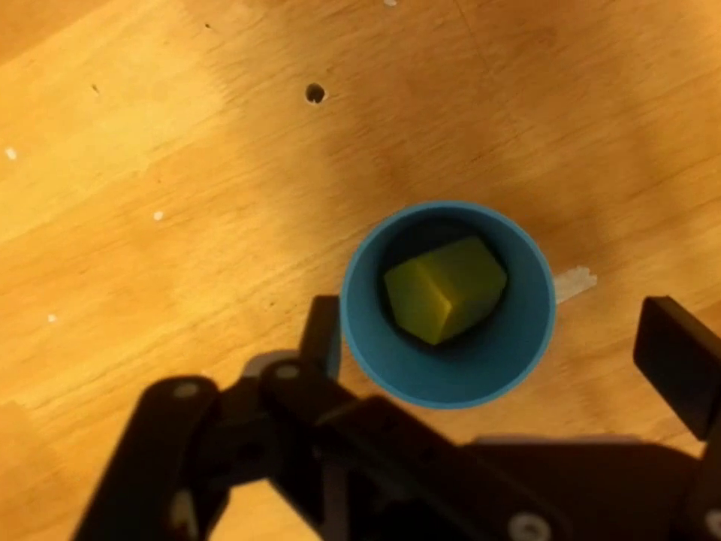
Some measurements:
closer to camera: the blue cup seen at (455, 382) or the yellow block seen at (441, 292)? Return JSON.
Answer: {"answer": "blue cup"}
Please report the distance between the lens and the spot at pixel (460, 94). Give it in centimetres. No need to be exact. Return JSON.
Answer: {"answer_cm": 27}
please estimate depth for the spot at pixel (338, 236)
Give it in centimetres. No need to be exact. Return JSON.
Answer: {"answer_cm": 29}
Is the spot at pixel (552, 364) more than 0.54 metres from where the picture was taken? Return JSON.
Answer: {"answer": false}
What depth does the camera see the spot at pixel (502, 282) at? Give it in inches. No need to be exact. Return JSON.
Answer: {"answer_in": 10}
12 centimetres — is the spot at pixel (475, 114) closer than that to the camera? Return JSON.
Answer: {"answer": false}
